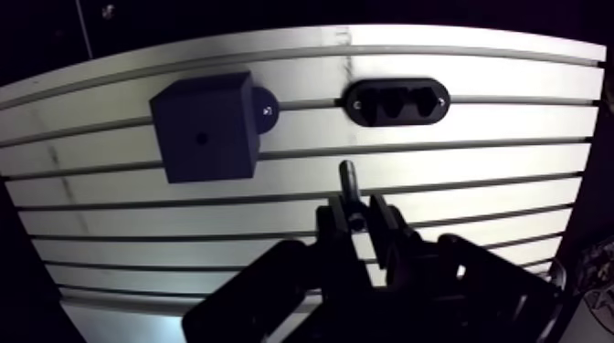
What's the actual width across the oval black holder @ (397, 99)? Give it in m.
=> 0.045
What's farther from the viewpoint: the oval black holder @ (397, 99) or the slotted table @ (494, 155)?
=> slotted table
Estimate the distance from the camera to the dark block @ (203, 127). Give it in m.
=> 0.263
